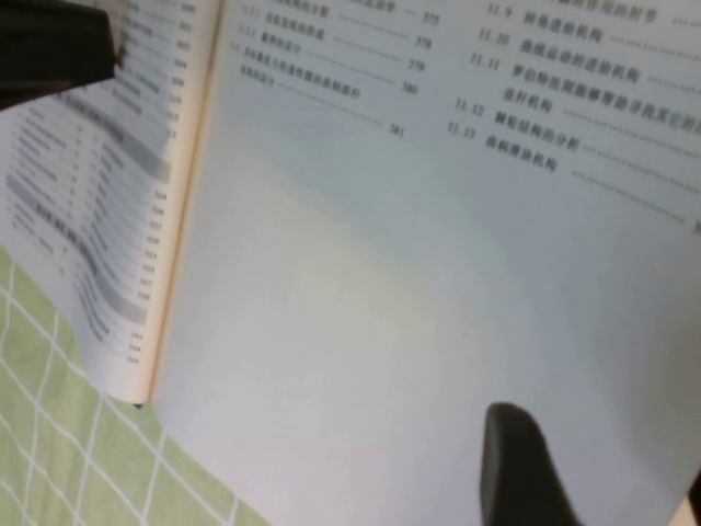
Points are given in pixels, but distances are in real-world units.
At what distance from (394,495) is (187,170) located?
12.7 centimetres

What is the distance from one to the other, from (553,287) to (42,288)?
0.868 ft

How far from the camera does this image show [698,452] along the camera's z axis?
14.1 centimetres

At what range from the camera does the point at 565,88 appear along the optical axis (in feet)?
0.488

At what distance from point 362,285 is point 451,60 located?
0.214ft

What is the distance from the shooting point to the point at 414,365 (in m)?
0.184

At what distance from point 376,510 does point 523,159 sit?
11.1cm

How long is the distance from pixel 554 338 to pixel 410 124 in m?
0.065

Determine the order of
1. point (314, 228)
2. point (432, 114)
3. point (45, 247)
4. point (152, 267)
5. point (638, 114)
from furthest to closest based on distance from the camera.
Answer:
1. point (45, 247)
2. point (152, 267)
3. point (314, 228)
4. point (432, 114)
5. point (638, 114)

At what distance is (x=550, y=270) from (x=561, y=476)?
0.164 ft

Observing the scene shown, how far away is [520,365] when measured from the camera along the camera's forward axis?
16.4cm

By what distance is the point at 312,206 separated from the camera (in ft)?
0.650

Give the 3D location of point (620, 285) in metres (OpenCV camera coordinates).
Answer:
(0.060, 0.002, 0.147)

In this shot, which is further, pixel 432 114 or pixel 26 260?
pixel 26 260

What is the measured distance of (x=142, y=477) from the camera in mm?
310

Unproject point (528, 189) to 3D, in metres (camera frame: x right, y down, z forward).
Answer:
(0.042, -0.021, 0.157)

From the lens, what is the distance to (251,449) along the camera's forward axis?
0.230 m

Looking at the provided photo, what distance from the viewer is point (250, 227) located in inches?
8.51

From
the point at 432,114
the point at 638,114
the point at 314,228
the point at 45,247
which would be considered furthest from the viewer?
the point at 45,247

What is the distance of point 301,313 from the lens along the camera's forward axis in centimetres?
20.7

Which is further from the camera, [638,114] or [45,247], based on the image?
[45,247]

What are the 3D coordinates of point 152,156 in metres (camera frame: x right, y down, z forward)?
(-0.069, -0.043, 0.235)

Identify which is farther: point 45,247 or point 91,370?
point 45,247
